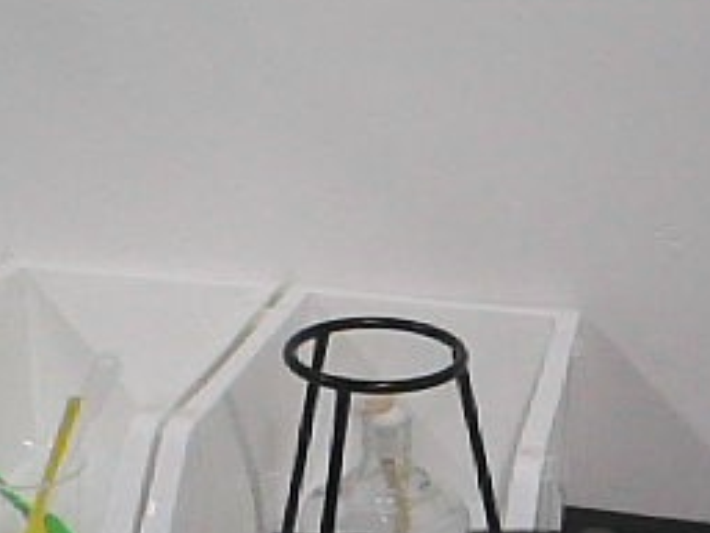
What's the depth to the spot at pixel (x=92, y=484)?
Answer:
~71.8 centimetres
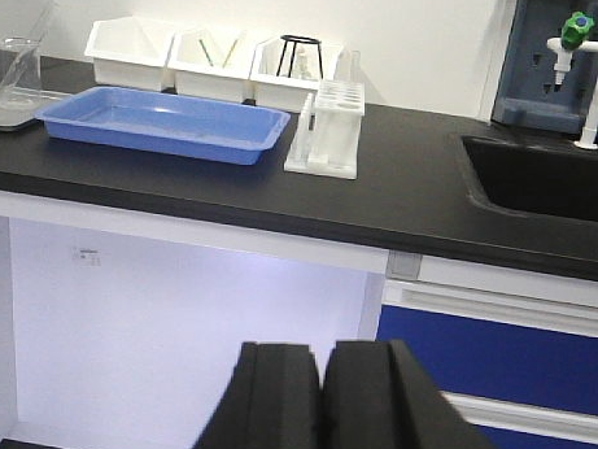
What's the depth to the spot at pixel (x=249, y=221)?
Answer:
~72.4 centimetres
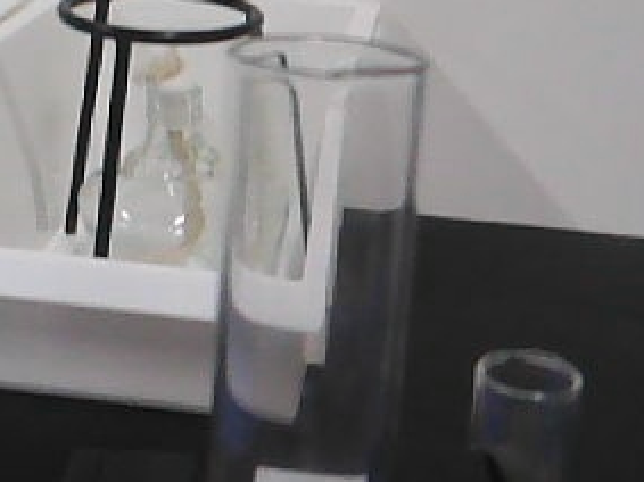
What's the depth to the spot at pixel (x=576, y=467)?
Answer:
~40.0 centimetres
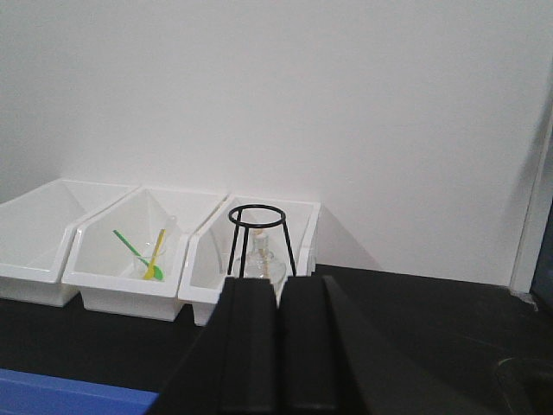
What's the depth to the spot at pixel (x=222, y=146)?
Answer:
~70.9 centimetres
